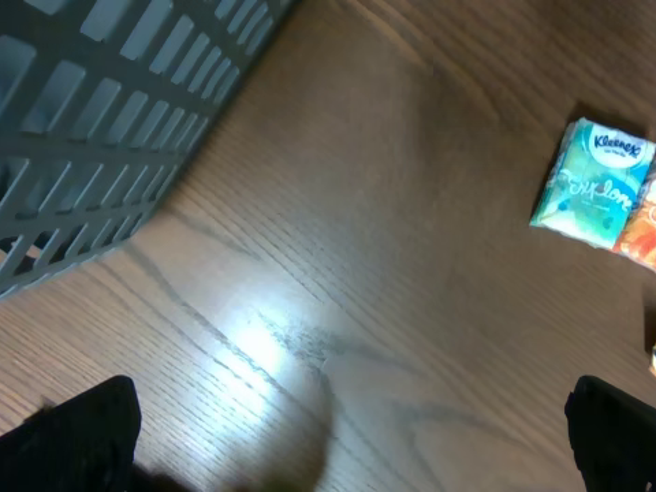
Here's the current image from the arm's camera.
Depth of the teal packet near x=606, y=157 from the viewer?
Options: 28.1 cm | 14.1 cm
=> 28.1 cm
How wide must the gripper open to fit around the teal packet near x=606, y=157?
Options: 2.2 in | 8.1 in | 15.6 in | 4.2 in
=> 2.2 in
